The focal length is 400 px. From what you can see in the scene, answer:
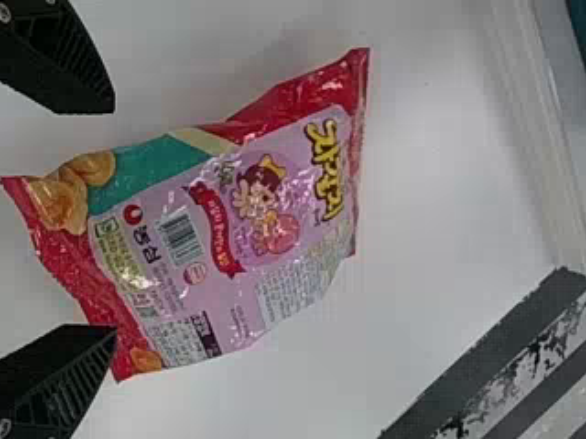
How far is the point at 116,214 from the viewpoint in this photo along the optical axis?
0.692 ft

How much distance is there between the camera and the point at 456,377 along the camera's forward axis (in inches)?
77.71

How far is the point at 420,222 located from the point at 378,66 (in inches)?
6.22

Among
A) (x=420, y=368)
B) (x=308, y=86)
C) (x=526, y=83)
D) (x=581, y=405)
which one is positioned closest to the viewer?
(x=308, y=86)

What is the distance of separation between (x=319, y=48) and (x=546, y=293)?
2172 millimetres

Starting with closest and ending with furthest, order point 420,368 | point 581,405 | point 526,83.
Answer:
point 526,83 → point 420,368 → point 581,405

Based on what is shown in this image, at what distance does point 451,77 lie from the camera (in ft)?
1.15

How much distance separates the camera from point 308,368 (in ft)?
1.33

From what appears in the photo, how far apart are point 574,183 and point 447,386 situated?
5.999 ft

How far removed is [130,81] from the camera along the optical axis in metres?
0.24

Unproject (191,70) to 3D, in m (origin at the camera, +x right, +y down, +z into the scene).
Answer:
(-0.067, -0.098, 0.255)

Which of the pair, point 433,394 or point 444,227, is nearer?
point 444,227

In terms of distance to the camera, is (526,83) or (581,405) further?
(581,405)

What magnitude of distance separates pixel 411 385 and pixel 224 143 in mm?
410

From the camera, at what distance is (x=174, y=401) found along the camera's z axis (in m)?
0.35

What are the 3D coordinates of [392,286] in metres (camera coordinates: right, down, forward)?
(0.101, 0.068, 0.415)

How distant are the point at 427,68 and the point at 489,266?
25.1 cm

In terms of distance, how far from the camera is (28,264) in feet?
0.83

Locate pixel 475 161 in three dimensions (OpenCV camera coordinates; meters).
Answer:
(0.177, -0.056, 0.401)

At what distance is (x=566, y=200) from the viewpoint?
43.4cm

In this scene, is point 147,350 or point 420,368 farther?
point 420,368

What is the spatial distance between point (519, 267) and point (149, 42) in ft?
1.56

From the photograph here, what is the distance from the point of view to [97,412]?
0.32 meters
